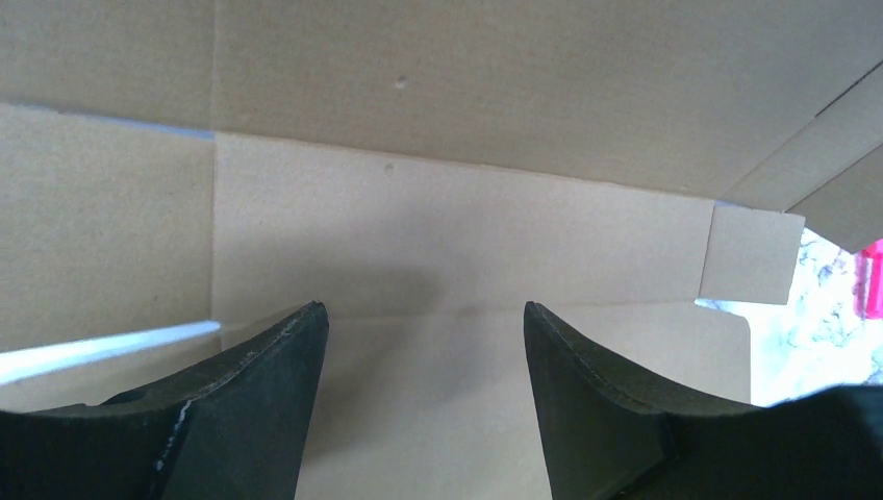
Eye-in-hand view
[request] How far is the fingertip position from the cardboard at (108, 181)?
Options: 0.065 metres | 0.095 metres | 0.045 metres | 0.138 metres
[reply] 0.095 metres
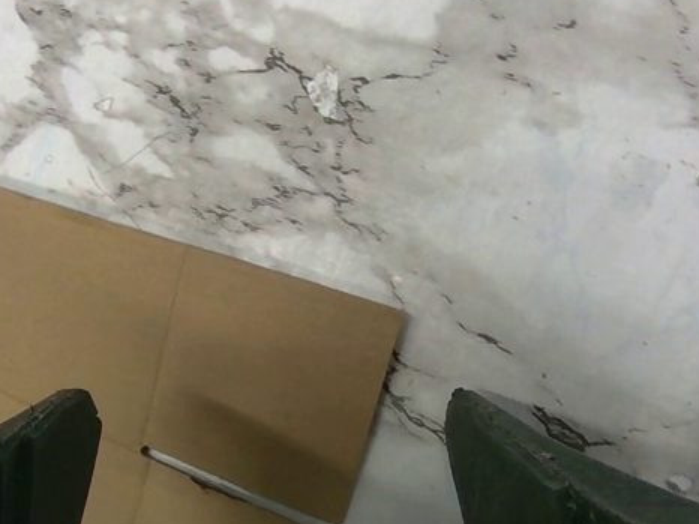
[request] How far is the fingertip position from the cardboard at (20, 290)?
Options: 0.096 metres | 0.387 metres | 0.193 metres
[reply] 0.096 metres
